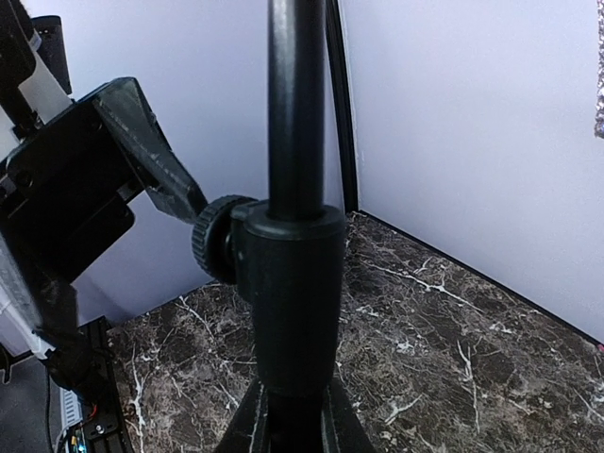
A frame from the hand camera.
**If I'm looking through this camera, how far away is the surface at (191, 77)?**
57.2 centimeters.

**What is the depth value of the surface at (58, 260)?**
12.6 centimeters.

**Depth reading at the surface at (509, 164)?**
47.5 centimeters.

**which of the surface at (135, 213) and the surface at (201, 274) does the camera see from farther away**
The surface at (201, 274).

